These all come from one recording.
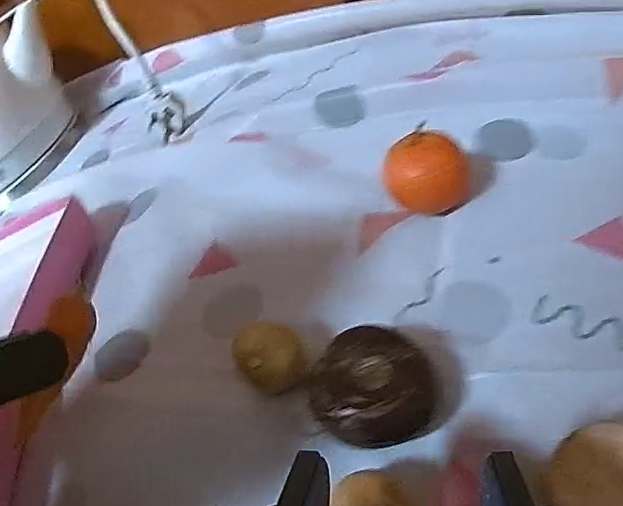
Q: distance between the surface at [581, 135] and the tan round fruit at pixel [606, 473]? 0.191 metres.
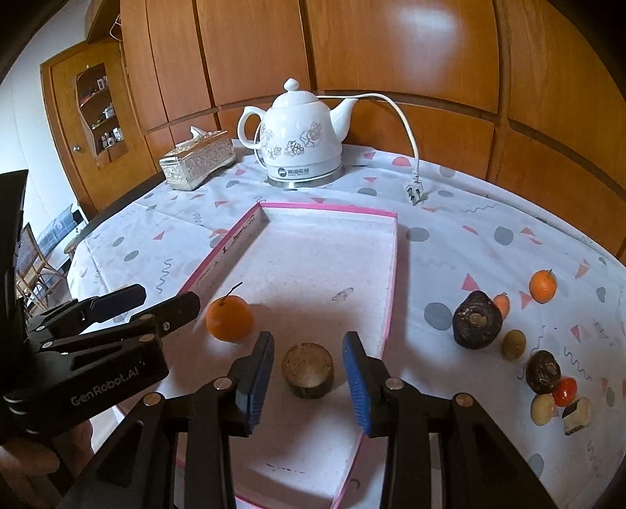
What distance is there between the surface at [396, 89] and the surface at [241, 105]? 0.435 metres.
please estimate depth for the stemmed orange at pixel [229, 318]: 0.183 metres.
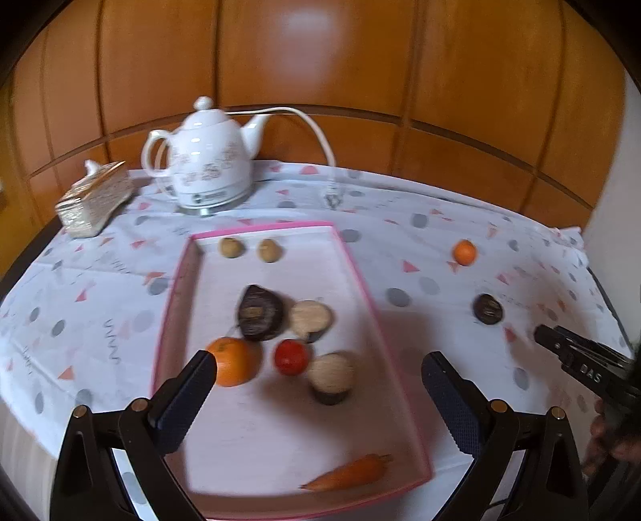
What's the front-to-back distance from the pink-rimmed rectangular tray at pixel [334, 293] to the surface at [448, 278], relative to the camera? 0.044 metres.
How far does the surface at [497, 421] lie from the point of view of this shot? 0.053 metres.
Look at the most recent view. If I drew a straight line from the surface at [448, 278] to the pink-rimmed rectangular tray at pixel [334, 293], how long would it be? 0.169 metres.
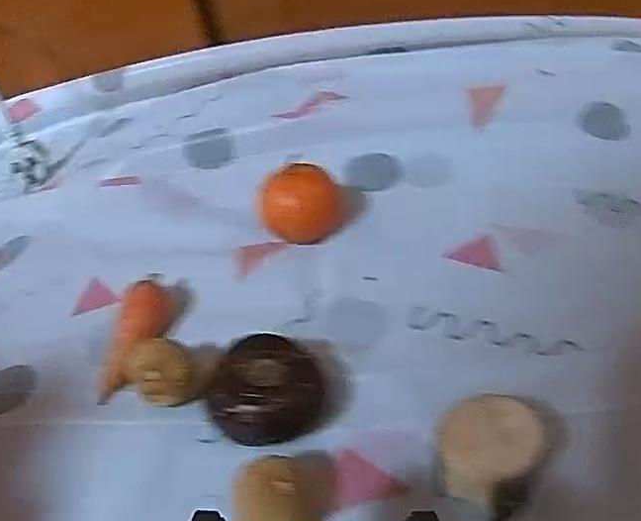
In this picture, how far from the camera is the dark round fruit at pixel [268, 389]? 0.199 metres.
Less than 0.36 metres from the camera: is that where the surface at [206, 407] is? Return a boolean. True
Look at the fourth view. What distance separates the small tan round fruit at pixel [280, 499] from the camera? 0.168 metres.
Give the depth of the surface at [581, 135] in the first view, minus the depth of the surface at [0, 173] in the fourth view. -0.195 metres.
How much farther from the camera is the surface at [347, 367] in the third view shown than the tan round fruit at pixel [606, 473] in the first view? 0.055 metres.
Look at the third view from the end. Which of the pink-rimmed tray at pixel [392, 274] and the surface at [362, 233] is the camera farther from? The surface at [362, 233].
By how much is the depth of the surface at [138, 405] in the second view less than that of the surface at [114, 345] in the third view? 0.133 metres.
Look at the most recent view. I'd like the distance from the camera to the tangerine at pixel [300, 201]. 0.281 metres.
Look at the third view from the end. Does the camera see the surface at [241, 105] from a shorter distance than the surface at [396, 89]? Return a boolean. False
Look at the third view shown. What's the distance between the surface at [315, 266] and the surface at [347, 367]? 0.145 metres.
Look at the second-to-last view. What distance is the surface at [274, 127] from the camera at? 0.424 metres.
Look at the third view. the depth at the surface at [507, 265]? 0.353 metres.
